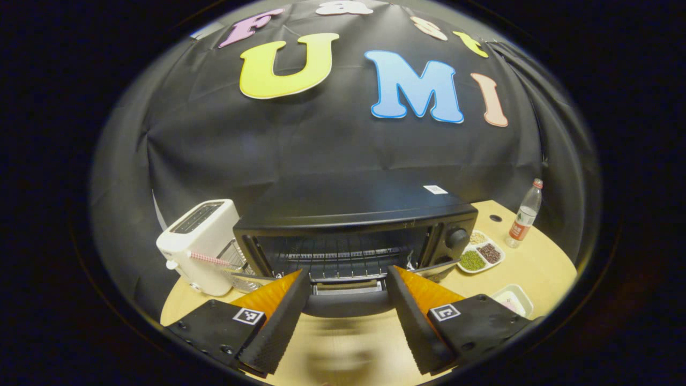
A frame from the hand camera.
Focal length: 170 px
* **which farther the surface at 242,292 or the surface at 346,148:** the surface at 346,148
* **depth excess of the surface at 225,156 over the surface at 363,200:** 19 cm
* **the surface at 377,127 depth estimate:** 43 cm
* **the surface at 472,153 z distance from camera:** 47 cm
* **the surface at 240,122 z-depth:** 39 cm
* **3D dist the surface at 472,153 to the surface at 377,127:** 38 cm
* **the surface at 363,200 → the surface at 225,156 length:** 46 cm
